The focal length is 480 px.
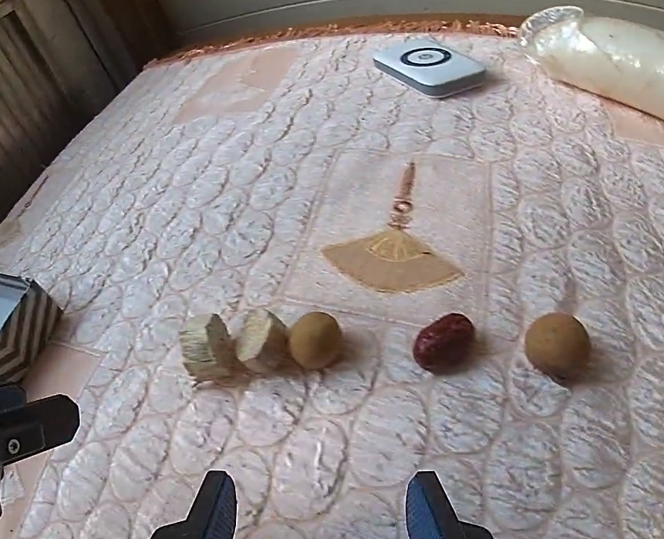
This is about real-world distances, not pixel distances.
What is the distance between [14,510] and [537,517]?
0.259 metres

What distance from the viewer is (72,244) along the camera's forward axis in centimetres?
34.1

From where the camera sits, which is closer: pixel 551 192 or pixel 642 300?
pixel 642 300

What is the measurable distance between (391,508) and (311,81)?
366 millimetres

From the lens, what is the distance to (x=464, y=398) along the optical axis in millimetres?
185

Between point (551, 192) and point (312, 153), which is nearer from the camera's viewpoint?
point (551, 192)

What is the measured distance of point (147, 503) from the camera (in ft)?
0.598

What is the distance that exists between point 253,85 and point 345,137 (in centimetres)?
16.2

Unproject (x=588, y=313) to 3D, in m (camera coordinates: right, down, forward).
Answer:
(0.120, 0.016, 0.199)

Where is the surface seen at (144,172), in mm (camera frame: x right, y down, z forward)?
(-157, -88, 380)

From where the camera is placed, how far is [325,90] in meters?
0.392

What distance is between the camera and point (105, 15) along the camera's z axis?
0.622m

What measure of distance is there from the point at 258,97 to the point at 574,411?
1.199ft

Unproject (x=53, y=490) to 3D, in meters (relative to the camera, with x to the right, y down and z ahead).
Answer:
(-0.145, 0.108, 0.195)

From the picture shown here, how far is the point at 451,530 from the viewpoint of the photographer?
83mm

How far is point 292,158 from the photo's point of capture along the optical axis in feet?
1.083

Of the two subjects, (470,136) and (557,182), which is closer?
(557,182)

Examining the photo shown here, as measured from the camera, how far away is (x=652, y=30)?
0.255m

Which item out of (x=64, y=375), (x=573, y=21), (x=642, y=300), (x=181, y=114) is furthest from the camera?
(x=181, y=114)

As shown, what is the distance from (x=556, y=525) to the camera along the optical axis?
142 millimetres

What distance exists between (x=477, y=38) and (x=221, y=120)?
0.258 meters

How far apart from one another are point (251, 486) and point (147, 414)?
0.071m

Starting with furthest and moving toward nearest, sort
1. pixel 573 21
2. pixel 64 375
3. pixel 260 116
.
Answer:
pixel 260 116 → pixel 573 21 → pixel 64 375
